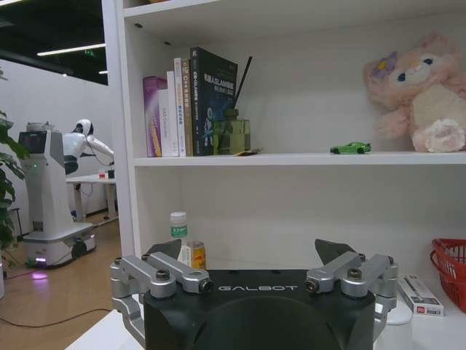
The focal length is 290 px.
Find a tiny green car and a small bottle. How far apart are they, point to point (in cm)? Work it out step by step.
Tiny green car: at (353, 147), depth ≈ 59.7 cm
Small bottle: at (178, 220), depth ≈ 70.9 cm
Difference across the image ≈ 42.3 cm
Depth difference = 70.9 − 59.7 = 11.2 cm
Total distance = √(difference across the image² + depth difference²) = √(42.3² + 11.2²) = 43.8 cm
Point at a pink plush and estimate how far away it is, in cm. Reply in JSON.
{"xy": [419, 83], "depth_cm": 62.3}
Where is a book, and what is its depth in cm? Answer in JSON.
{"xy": [212, 72], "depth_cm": 73.0}
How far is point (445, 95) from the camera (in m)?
0.605
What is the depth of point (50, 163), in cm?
259.4
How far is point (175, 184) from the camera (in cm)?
90.5
